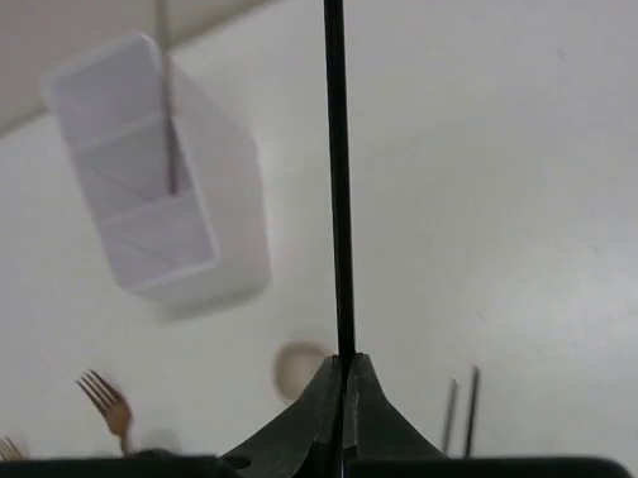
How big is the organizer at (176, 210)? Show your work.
Physical size ≈ 19.8 cm
Opposite edges: (119, 40), (218, 301)
Size in the image = √((218 - 119)² + (301 - 40)²) = 279 px
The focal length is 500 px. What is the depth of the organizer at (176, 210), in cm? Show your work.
Depth = focal length · physical size / size in the image = 500 · 19.8 / 279 = 35.5 cm
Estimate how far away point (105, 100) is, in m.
0.37
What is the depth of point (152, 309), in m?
0.45
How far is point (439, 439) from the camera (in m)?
0.34
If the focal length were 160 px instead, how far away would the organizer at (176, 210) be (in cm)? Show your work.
Depth = focal length · physical size / size in the image = 160 · 19.8 / 279 = 11.4 cm
